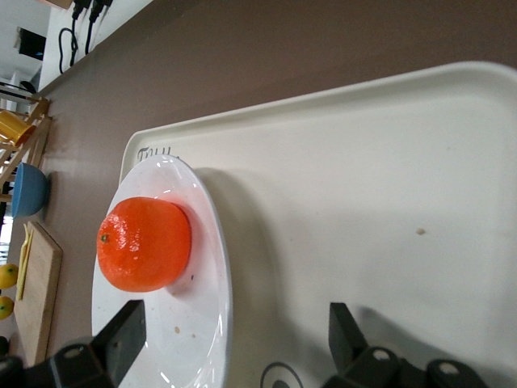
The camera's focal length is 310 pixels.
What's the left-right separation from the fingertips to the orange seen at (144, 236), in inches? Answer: For the orange seen at (144, 236): 2.7 in to the left.
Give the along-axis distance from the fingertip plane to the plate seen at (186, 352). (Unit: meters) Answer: Looks like 0.075 m.
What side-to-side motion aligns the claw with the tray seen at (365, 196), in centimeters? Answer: About 6.3 cm to the right, I think.
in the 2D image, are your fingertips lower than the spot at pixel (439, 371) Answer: No.
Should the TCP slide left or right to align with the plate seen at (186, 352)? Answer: I'm going with left.
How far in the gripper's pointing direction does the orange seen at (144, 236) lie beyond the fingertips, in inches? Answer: Estimated 2.1 in.
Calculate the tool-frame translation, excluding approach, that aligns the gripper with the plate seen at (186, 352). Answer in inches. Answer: To center the plate seen at (186, 352) on the tool axis, the gripper moves 1.9 in to the left and 2.9 in down.
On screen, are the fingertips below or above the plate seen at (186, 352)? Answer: The fingertips appear above the plate seen at (186, 352) in the picture.
